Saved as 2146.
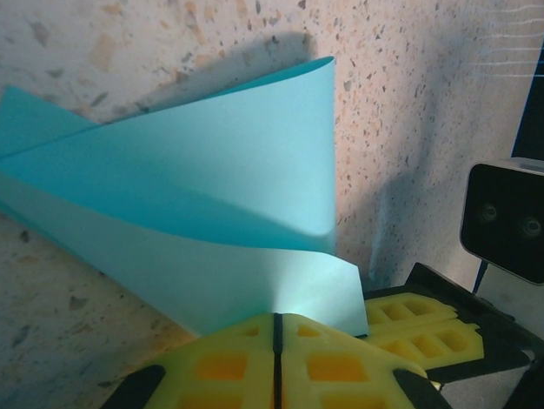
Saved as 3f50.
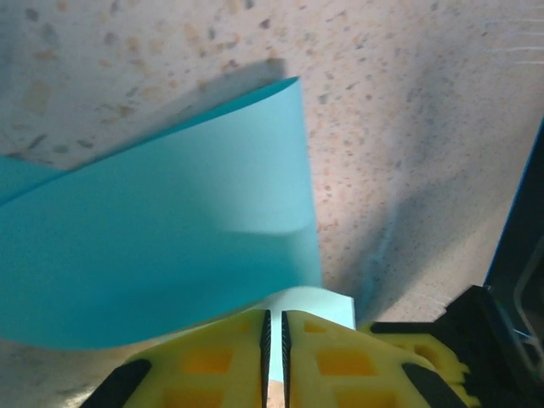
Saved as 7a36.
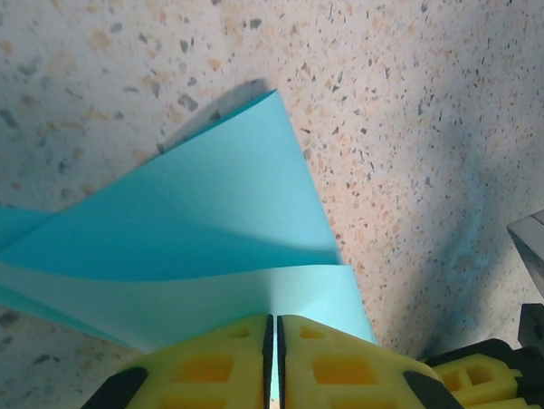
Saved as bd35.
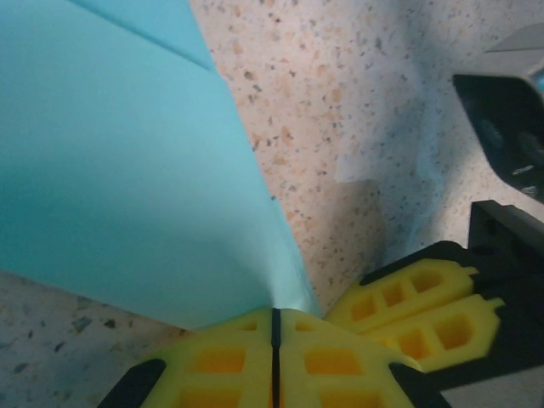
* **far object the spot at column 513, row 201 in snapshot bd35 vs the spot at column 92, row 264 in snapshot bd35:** the spot at column 513, row 201 in snapshot bd35
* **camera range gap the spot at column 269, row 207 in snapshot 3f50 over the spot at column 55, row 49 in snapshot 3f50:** 0.047 m
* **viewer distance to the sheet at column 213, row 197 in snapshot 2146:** 0.075 m
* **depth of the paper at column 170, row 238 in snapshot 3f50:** 0.080 m
